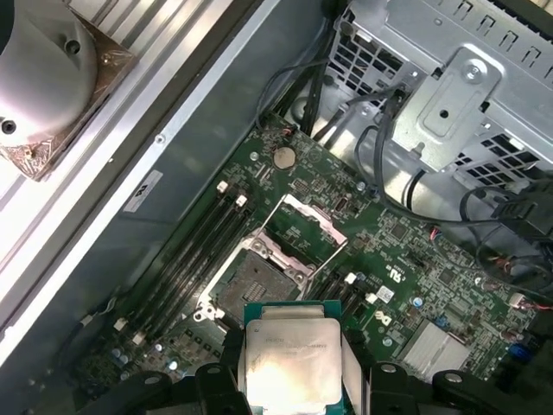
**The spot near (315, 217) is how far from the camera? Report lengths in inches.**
around 12.1 in

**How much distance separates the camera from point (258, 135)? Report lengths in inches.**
around 12.5 in

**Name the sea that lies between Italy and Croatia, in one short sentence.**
The Adriatic Sea lies between Italy and Croatia.

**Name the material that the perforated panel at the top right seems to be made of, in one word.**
Metal

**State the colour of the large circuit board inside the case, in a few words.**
Green

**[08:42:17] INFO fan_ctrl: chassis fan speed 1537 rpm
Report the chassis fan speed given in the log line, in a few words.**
1537 rpm

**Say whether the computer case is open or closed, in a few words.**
It is open

